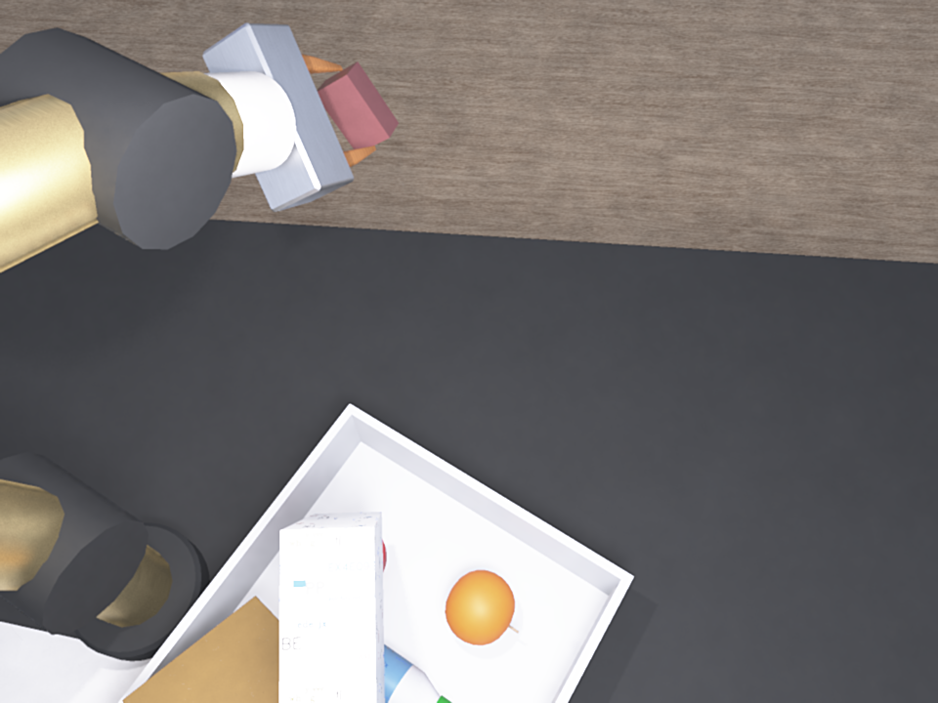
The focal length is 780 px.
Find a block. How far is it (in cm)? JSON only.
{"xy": [357, 107], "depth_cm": 63.9}
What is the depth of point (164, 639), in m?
0.683
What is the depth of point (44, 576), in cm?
50.8
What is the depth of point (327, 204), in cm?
172.3
